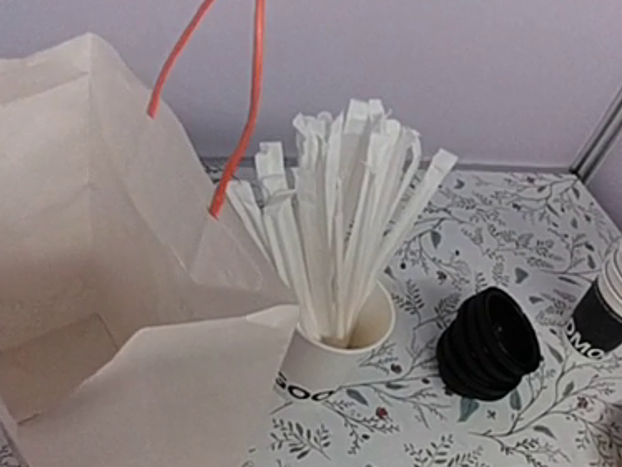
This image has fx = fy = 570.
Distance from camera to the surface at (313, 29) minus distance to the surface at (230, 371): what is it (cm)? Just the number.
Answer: 38.1
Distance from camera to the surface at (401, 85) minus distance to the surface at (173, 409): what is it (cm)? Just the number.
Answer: 47.4
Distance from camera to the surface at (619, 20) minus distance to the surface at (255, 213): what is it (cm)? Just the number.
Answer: 36.6
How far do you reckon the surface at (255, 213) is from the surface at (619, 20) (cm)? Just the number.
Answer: 67.7
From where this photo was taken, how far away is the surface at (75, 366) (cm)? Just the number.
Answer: 43.4
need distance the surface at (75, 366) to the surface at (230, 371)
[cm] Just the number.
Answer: 28.1
